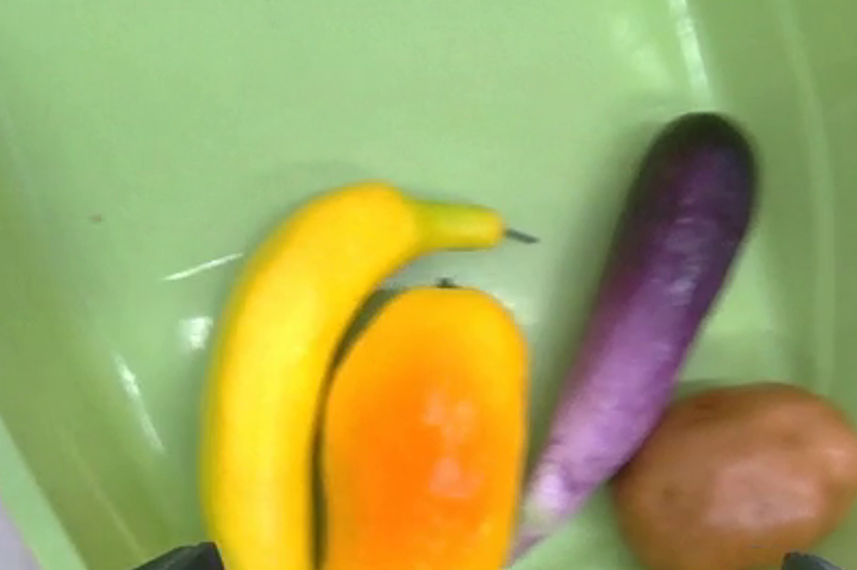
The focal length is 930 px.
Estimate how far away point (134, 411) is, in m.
0.277
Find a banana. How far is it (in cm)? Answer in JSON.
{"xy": [276, 401], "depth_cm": 26.3}
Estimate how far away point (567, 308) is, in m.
0.334
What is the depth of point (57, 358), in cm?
24.9
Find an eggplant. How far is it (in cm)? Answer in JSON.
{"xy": [649, 336], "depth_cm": 30.8}
